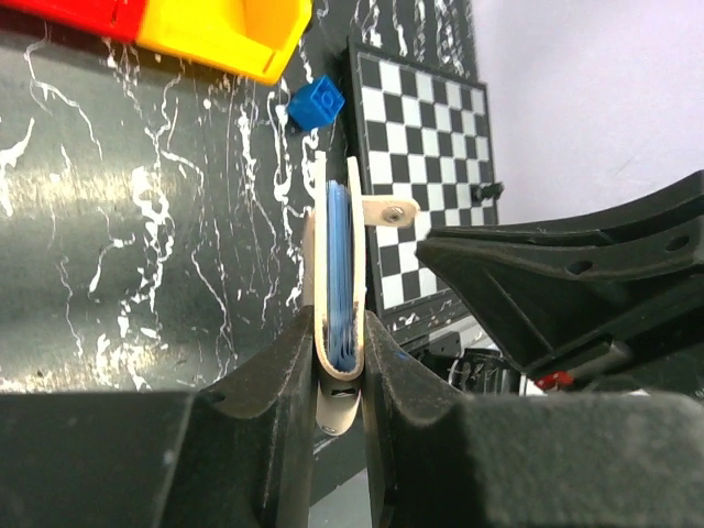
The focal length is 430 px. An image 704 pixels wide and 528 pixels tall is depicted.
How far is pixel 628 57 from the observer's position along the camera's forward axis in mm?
587

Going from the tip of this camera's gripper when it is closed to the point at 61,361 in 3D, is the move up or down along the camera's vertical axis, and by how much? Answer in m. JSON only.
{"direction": "down", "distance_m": 0.045}

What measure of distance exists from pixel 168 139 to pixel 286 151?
0.118 metres

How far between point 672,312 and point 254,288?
1.042ft

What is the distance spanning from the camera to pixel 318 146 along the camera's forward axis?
0.454m

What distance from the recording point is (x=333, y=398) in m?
0.124

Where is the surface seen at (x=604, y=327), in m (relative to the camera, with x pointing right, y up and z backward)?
(0.098, -0.022, -0.160)

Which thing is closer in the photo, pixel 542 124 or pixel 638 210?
pixel 638 210

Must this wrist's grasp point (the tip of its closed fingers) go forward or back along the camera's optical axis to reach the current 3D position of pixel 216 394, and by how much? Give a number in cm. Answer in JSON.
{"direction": "back", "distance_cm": 7.4}

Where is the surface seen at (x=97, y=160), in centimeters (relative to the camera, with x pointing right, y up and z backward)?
(-17.6, 7.7, -30.4)

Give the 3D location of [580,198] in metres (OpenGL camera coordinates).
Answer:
(0.357, 0.104, -0.646)

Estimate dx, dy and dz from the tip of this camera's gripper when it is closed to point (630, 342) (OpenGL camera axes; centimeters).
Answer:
(11.0, -1.0, -1.1)

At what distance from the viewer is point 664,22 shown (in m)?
0.558

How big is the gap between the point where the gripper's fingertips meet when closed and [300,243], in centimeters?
29.2

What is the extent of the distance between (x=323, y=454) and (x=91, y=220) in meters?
0.315

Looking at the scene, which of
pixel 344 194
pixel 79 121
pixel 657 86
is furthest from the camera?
pixel 657 86

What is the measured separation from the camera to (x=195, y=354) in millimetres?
354

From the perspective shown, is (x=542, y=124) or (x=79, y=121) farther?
(x=542, y=124)

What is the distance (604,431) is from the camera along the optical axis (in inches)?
1.27

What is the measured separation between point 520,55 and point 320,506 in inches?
27.64

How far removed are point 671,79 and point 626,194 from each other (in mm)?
153

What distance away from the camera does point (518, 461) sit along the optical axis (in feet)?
0.101

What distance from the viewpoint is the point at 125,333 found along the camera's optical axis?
1.037 feet

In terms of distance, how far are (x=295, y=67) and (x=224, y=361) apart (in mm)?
295

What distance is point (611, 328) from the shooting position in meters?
0.158

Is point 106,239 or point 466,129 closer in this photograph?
point 106,239

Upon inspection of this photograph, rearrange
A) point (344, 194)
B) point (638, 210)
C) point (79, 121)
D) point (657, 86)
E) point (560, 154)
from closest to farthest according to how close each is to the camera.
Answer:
point (344, 194), point (638, 210), point (79, 121), point (657, 86), point (560, 154)
